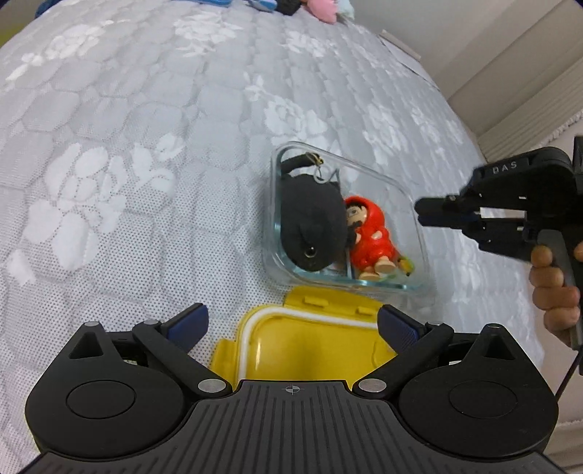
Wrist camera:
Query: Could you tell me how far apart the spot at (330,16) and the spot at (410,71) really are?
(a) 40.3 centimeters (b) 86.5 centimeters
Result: a
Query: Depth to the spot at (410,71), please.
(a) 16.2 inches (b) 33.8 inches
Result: b
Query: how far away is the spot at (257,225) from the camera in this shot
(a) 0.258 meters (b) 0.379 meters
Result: a
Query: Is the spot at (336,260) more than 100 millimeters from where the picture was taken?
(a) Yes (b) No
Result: a
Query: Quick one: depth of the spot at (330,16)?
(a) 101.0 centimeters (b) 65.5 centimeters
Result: b
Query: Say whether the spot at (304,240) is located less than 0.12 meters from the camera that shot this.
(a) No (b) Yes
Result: a
